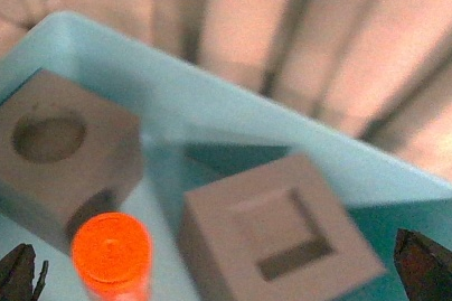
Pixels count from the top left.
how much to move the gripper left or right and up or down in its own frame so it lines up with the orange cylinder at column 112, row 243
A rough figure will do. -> Left 4 centimetres, then down 11 centimetres
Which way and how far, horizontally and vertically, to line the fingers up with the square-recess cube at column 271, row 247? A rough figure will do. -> Right 6 centimetres, then down 12 centimetres
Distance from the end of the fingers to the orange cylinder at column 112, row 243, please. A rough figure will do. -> 17 centimetres
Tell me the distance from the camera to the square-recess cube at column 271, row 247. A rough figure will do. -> 27 centimetres
